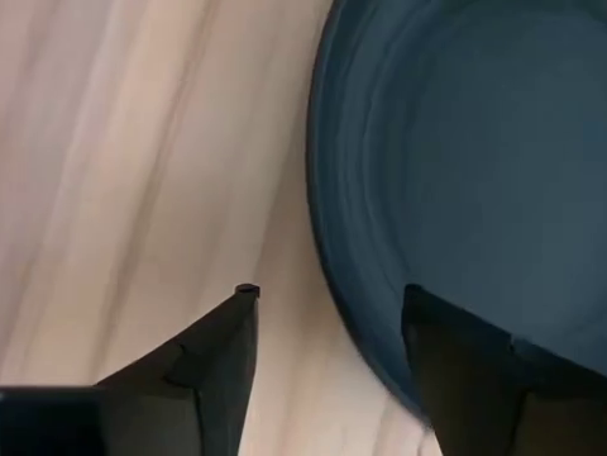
For this image, determine the depth of pixel (300,237). I need it in inches. Tell me briefly. 5 inches from the camera.
I need to know: is pixel (350,264) over 10 inches from the camera? no
Under 3 inches from the camera, pixel (41,42)? no
At what distance from the camera does pixel (244,19) appear (inches)? Tell me briefly. It's roughly 5 inches from the lens.
In the actual world, pixel (350,352) is how far from pixel (41,42) (inches)? Tell me briefly. Somewhere around 5 inches.
How much distance lies between pixel (244,19) and pixel (56,89), point to point (inches)? Tell me briefly. About 2 inches, straight-line.
Determine whether pixel (56,89) is positioned farther from the camera than pixel (381,210). no
i need the depth for pixel (350,352)
I need it in inches. Tell me briefly. Maybe 6 inches.
